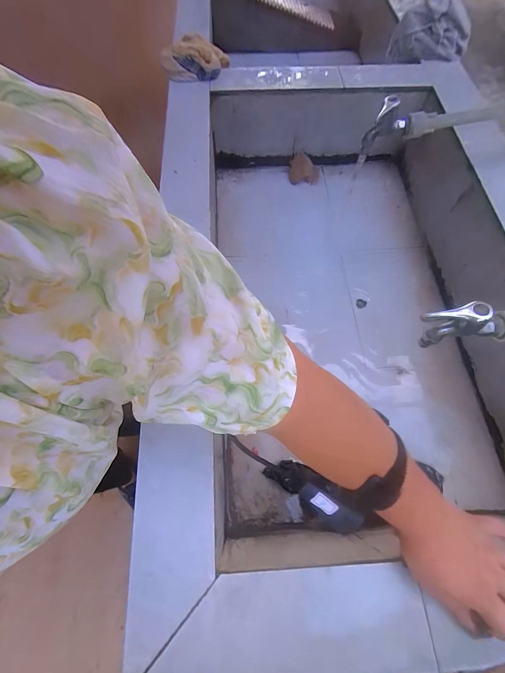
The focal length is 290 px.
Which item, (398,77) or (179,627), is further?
(398,77)

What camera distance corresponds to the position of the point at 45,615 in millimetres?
941

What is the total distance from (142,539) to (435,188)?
0.879 meters

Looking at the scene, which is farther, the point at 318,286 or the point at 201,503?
the point at 318,286

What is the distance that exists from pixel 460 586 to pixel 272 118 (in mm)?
911

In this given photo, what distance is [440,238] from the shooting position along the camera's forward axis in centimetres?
69.7

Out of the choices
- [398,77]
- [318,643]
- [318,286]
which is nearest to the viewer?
[318,643]

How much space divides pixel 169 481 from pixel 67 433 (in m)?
0.227

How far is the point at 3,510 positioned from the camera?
0.556 feet

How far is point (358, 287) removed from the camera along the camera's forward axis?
684 mm

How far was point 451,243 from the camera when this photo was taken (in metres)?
0.656

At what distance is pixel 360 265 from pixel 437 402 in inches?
13.27

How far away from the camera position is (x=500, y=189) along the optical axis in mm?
579

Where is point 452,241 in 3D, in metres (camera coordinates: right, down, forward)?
(0.443, -0.210, 0.651)

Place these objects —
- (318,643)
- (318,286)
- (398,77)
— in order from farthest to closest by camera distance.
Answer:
(398,77) > (318,286) > (318,643)

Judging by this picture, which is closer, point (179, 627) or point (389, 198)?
point (179, 627)

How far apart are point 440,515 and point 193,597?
0.259 m

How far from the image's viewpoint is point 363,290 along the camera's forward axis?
0.681m

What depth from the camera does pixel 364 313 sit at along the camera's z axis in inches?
26.72

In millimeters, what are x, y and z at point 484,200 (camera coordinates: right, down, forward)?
(437, -257, 553)

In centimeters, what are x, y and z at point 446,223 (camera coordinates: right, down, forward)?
(44.8, -26.2, 68.0)

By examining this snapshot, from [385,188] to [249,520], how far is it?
85.9cm

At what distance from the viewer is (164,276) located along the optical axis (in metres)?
0.127
